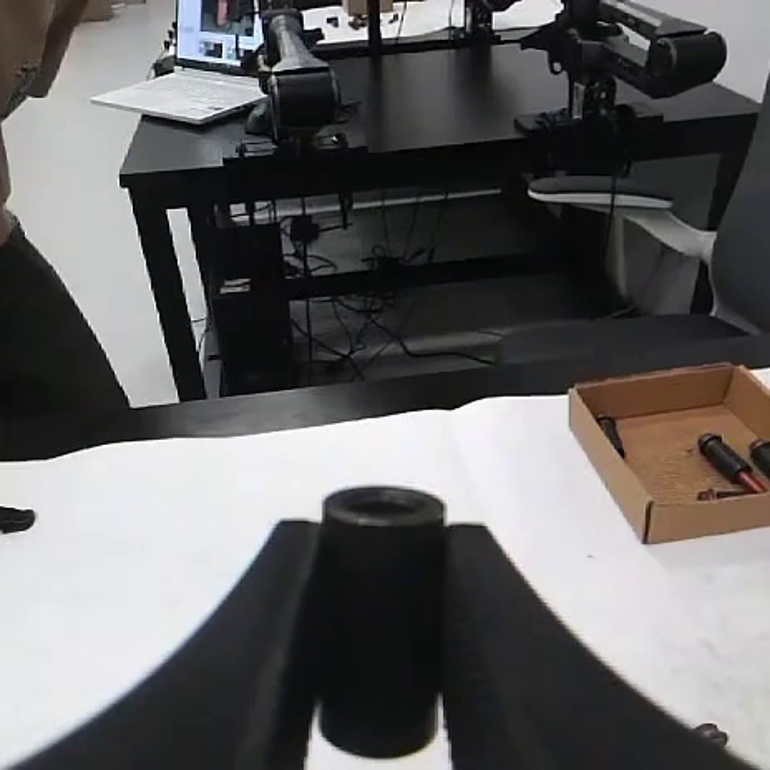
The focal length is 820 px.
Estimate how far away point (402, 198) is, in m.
3.02
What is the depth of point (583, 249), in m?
2.44
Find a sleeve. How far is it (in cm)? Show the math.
Pixel: (384, 629)
Opposite edges: (380, 487), (380, 757)
Span in pixels = 757 − 487 = 270 px
True span ≈ 3.6 cm
Distance = focal length × true span ÷ span in pixels = 820 × 3.6 ÷ 270 = 10.9 cm
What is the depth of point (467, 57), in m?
2.03
